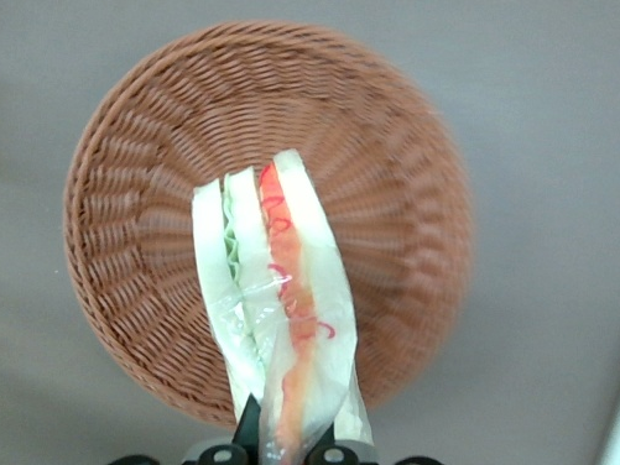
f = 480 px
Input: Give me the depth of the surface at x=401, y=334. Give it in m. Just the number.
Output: 0.350
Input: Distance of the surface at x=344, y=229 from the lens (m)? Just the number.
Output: 0.372
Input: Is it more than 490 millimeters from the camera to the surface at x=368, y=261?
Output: Nope
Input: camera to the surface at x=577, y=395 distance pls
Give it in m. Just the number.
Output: 0.377
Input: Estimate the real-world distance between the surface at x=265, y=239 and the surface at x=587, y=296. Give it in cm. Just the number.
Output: 31.3
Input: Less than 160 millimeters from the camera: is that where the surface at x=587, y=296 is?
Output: Nope
